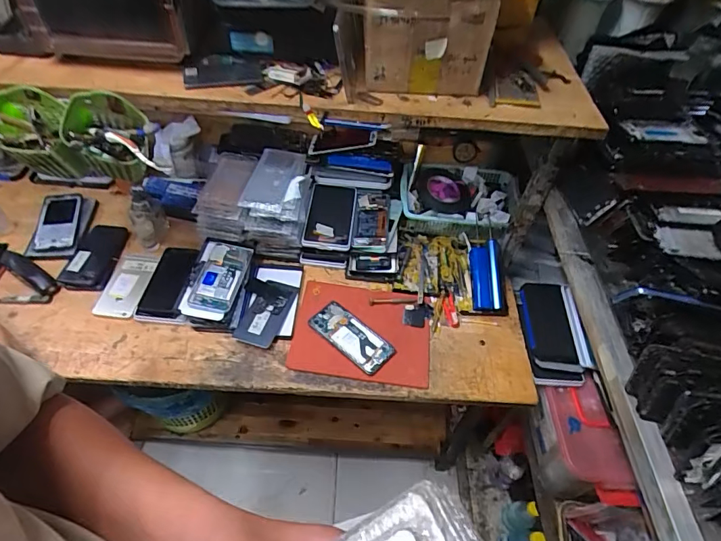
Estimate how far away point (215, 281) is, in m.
0.821
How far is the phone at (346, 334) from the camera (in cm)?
80.8
